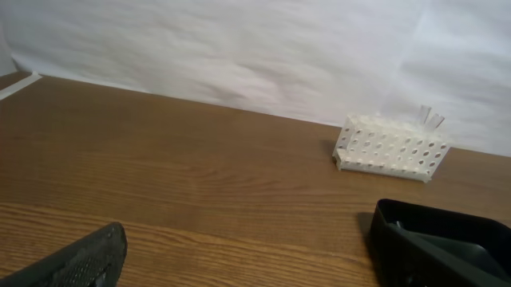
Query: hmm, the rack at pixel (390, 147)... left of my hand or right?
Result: right
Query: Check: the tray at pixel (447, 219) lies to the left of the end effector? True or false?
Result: false
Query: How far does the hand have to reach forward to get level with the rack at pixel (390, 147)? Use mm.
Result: approximately 353 millimetres
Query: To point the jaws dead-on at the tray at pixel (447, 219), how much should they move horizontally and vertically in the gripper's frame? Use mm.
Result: right 255 millimetres / down 173 millimetres
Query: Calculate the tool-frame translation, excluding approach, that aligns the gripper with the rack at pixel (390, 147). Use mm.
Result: right 227 millimetres / down 136 millimetres
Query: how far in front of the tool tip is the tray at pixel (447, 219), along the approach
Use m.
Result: approximately 0.211 metres
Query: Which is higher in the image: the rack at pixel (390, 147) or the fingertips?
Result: the rack at pixel (390, 147)
